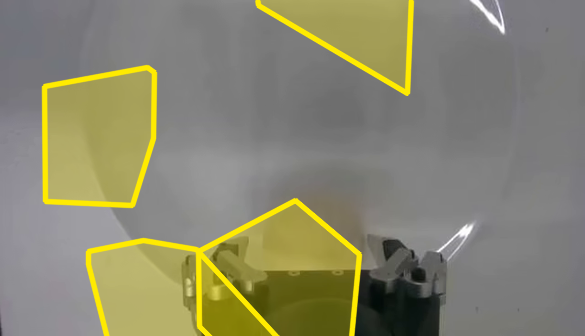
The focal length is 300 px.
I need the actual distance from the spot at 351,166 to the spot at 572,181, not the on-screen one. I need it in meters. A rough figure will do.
about 0.19 m
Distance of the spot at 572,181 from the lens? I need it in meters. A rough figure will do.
about 0.26 m
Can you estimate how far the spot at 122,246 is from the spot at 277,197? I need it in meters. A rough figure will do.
about 0.12 m
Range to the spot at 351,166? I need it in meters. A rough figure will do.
about 0.24 m
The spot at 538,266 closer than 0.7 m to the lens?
yes
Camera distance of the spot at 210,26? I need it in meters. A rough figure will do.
about 0.21 m
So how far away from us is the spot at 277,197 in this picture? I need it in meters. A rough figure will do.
about 0.23 m
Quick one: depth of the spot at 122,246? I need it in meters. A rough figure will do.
about 0.23 m
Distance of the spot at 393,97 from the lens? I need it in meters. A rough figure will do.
about 0.23 m
